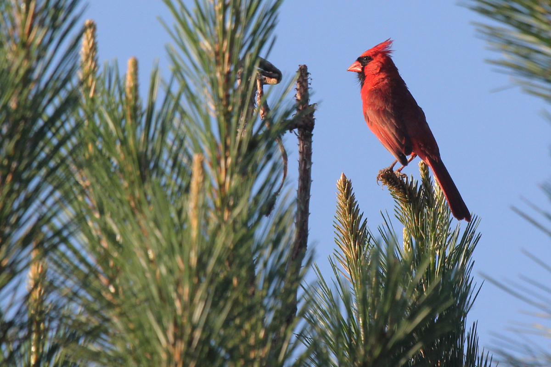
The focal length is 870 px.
A ruler laid along the bird perched on branch would read about 0.205 meters.
Looking through the camera, the bird perched on branch is about 0.895 meters away.
